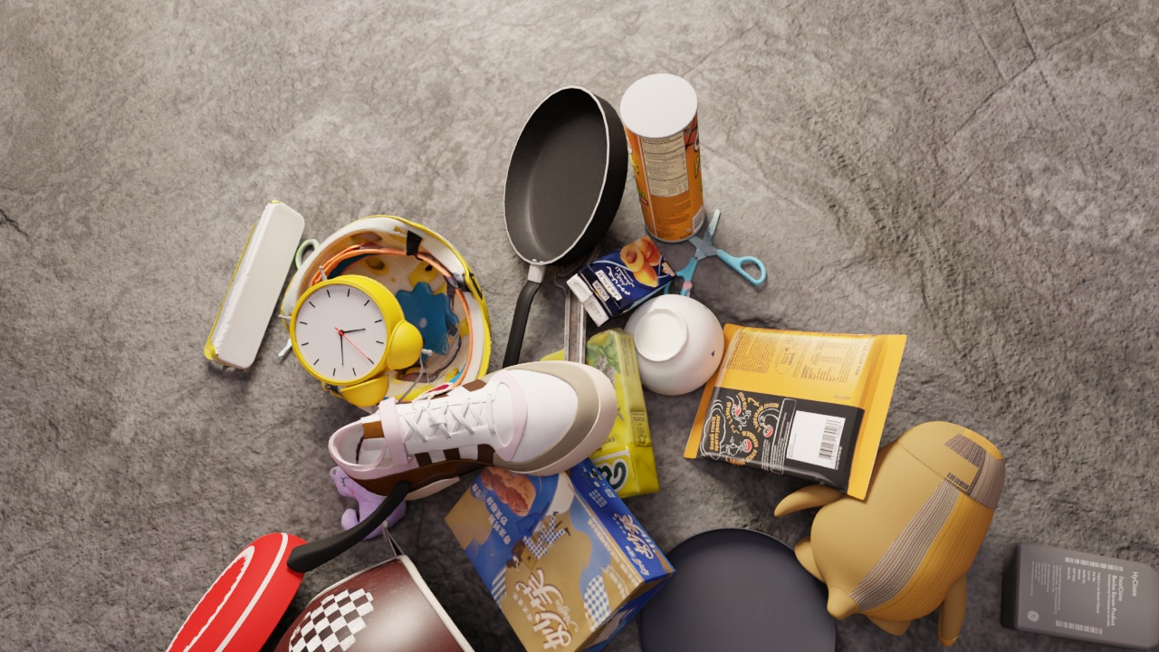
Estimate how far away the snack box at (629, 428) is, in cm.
89.6
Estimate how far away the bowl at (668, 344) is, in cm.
91.6
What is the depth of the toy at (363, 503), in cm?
94.9
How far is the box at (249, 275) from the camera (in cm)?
103.4
